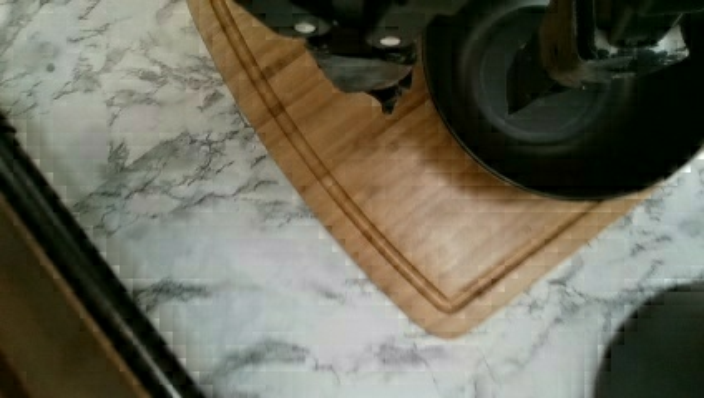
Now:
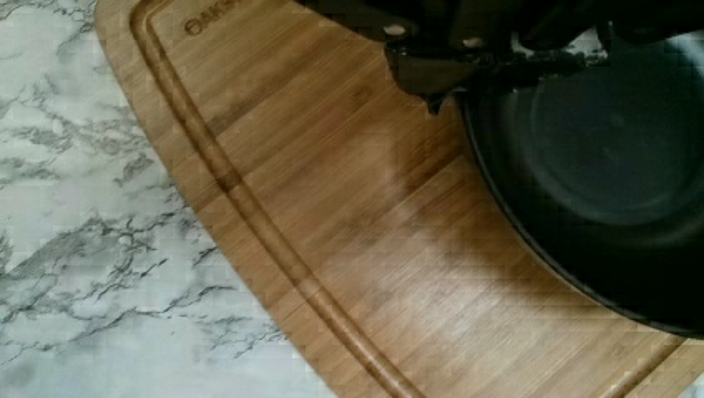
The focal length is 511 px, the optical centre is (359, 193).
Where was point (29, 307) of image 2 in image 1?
[141, 190]
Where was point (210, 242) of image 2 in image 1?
[262, 151]
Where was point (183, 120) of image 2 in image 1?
[246, 67]
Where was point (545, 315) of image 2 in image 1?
[479, 205]
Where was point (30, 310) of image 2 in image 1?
[142, 192]
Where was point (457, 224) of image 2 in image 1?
[426, 144]
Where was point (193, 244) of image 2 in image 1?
[250, 152]
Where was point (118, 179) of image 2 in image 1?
[200, 107]
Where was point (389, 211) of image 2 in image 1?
[380, 134]
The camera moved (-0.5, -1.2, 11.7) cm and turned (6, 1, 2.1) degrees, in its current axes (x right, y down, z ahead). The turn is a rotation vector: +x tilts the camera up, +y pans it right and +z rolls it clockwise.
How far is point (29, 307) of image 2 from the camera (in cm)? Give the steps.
In image 1: (141, 190)
Lens distortion: small
Without the rotation = (141, 190) rotated by (-6, -1, -2.1) degrees = (130, 252)
Parallax in x = 130 - 29 = 101 px
Pixels from centre = 130 - 359 = -229 px
Depth = (focal length · move right - pixels from centre · move ahead) / parallax = (511 · (-0.5) - (-229) · 11.7) / 101 = (-255.5 - (-2679.3)) / 101 = 2423.8 / 101 = 24.0 cm
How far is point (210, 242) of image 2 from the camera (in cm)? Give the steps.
In image 1: (262, 151)
Lens distortion: small
Without the rotation = (262, 151) rotated by (-6, -1, -2.1) degrees = (253, 208)
Parallax in x = 253 - 210 = 43 px
Pixels from centre = 253 - 359 = -106 px
Depth = (focal length · move right - pixels from centre · move ahead) / parallax = (511 · (-0.5) - (-106) · 11.7) / 43 = (-255.5 - (-1240.2)) / 43 = 984.7 / 43 = 22.9 cm
